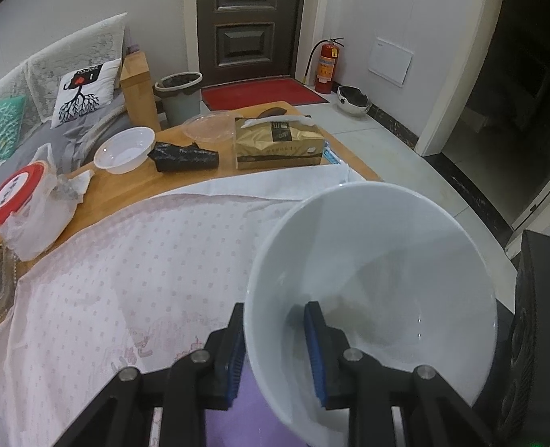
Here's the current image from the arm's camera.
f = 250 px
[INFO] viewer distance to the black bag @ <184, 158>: 412mm
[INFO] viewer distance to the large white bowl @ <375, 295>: 148mm
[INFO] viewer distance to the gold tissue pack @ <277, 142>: 402mm
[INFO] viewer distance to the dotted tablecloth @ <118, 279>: 290mm
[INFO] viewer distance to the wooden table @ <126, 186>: 405mm
